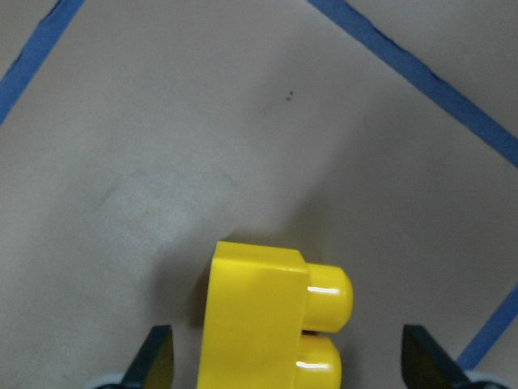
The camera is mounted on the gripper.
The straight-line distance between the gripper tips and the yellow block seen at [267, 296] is 0.030 m.
